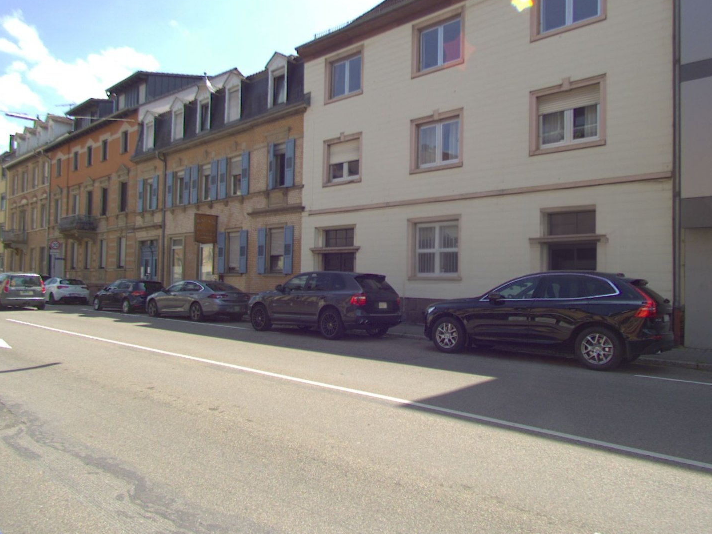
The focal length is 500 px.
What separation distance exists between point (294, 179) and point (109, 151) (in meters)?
18.0

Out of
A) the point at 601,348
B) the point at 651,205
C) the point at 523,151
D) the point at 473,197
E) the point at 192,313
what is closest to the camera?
the point at 601,348

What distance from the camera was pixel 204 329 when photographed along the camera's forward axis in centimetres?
1508

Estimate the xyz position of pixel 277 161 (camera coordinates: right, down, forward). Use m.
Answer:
(-3.27, -4.31, 20.90)

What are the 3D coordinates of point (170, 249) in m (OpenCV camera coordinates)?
(-9.67, -0.86, 26.09)

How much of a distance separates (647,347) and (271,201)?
50.2ft

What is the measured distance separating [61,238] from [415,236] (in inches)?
1090

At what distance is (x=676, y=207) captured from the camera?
11.0m

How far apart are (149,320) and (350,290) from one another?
9.96 metres

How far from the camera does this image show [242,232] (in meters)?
21.7

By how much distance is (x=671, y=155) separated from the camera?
11022mm

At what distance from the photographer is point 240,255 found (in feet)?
71.0

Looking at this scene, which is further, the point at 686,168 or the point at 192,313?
the point at 192,313

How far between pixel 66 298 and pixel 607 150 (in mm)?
25918

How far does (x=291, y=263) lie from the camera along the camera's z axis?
19.3 m

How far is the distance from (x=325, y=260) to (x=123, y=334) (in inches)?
296

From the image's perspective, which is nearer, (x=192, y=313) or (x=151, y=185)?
(x=192, y=313)

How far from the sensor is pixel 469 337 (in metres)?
9.88

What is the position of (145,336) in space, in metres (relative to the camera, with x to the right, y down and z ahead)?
(-5.36, 1.70, 12.76)

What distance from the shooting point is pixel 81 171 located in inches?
1349

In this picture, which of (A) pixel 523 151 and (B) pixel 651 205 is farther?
(A) pixel 523 151

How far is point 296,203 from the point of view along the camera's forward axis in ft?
63.1

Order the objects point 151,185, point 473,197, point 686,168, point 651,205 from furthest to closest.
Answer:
point 151,185 > point 473,197 > point 651,205 > point 686,168
